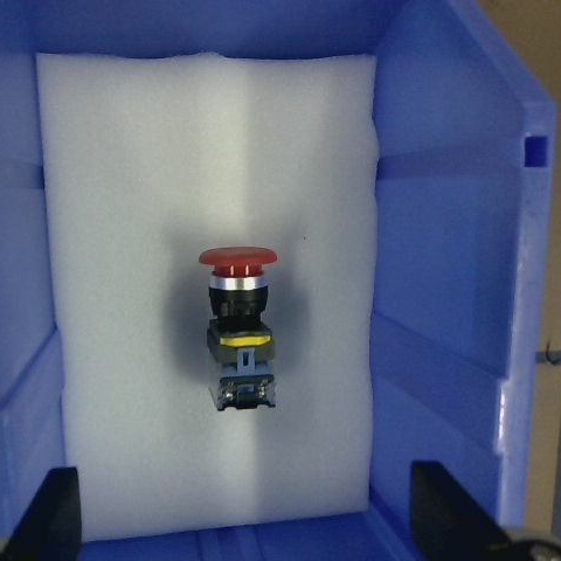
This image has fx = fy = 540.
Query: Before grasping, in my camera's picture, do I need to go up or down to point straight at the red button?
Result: up
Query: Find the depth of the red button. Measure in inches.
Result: 10.4
